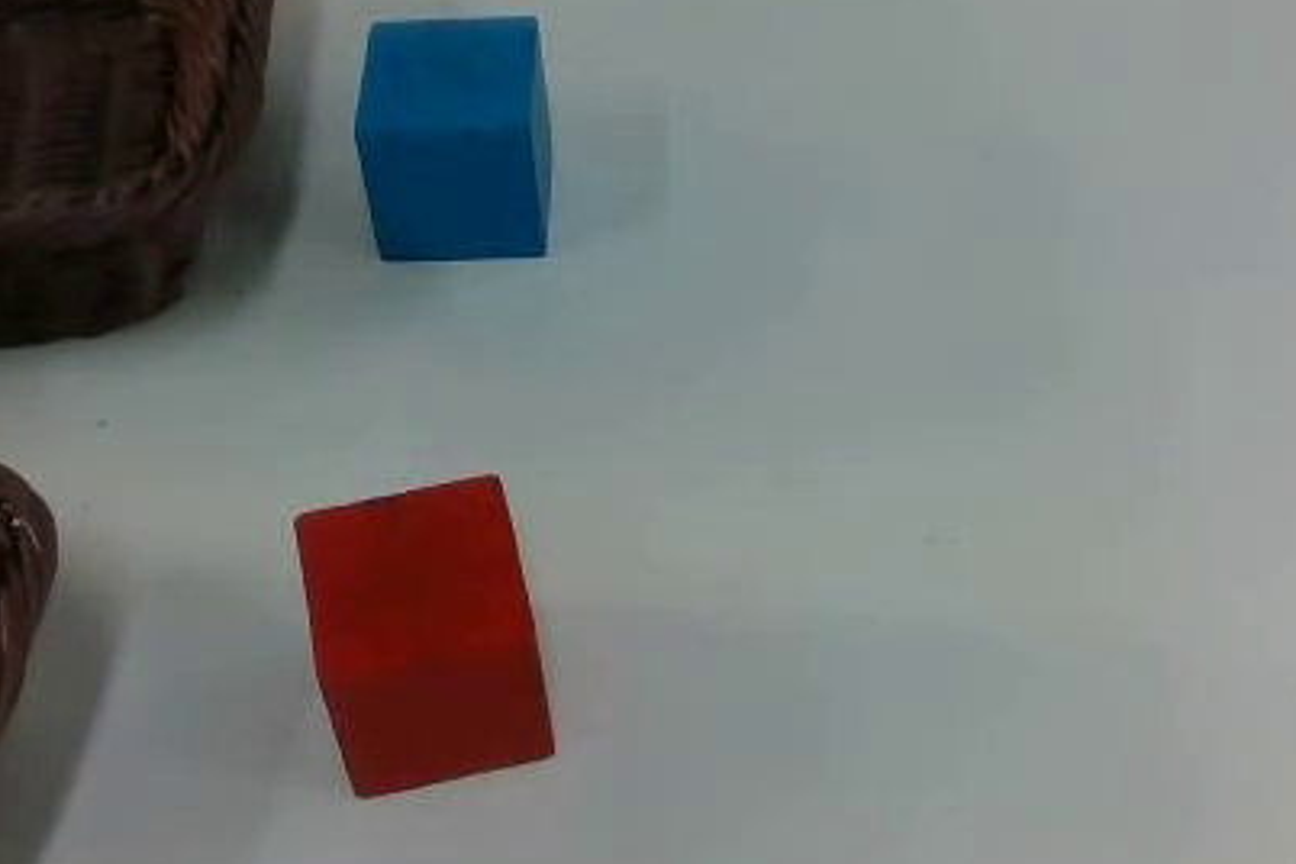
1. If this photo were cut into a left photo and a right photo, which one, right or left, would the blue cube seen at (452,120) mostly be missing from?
right
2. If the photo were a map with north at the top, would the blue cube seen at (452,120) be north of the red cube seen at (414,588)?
yes
